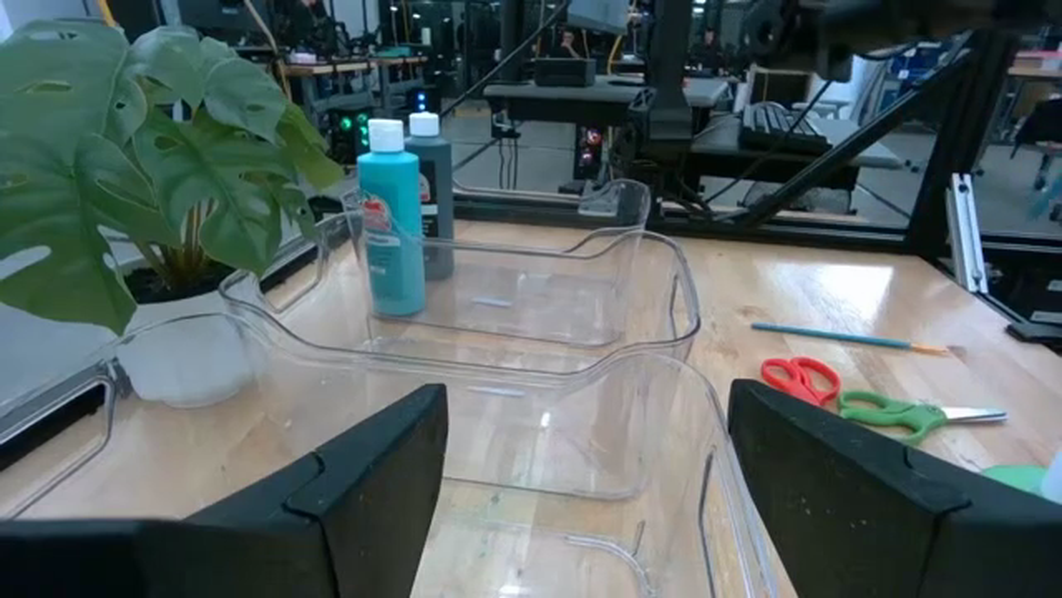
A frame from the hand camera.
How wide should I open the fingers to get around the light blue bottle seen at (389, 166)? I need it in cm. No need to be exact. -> The breadth of the light blue bottle seen at (389, 166) is about 4 cm.
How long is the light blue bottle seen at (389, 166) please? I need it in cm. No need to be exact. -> The longest side of the light blue bottle seen at (389, 166) is approximately 17 cm.
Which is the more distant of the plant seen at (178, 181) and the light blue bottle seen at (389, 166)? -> Of the plant seen at (178, 181) and the light blue bottle seen at (389, 166), the one with the larger depth is the light blue bottle.
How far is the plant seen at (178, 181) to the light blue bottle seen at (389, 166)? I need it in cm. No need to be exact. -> Between the plant seen at (178, 181) and the light blue bottle seen at (389, 166), the distance is 19 cm.
